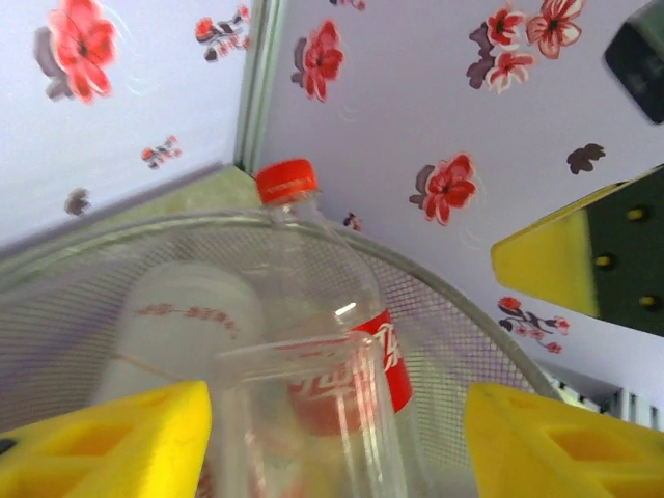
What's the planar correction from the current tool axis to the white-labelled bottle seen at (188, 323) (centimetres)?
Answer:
Shift 6.3 centimetres left and 3.8 centimetres down.
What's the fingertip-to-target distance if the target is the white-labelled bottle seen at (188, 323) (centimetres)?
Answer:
Distance is 9.8 centimetres.
